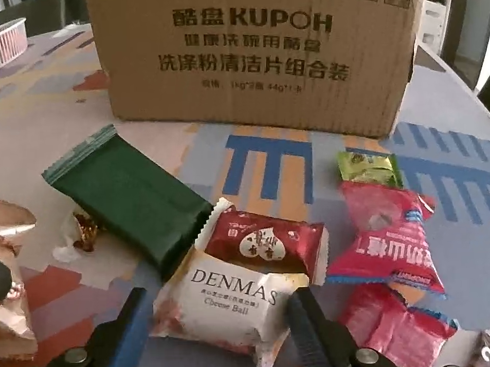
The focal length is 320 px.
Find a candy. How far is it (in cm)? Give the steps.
Location: (254, 241)
Edge pixels: (205, 224), (327, 257)
Span in the image = sqrt((327 - 205)**2 + (257 - 224)**2) = 126 px
Actual span ~ 6.0 cm
Distance = focal length * actual span / span in the image = 320 * 6.0 / 126 = 15.2 cm
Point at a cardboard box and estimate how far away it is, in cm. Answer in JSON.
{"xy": [246, 25], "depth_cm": 17.5}
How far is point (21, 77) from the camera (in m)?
0.400
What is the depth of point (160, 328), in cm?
11.6
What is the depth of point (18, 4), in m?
0.679
